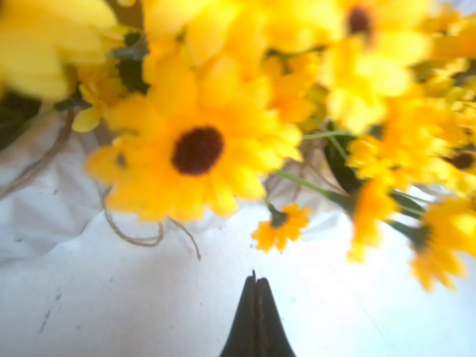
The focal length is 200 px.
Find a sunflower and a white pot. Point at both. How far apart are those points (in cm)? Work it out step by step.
Sunflower: pixel (285, 225), depth ≈ 10.7 cm
White pot: pixel (43, 214), depth ≈ 9.6 cm
Offset across the image ≈ 11.9 cm
Depth offset = 10.7 − 9.6 = 1.1 cm
Total distance = √(offset across the image² + depth offset²) = √(11.9² + 1.1²) = 12.0 cm
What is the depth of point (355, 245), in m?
0.069
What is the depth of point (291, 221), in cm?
10.7
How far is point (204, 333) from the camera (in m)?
0.137
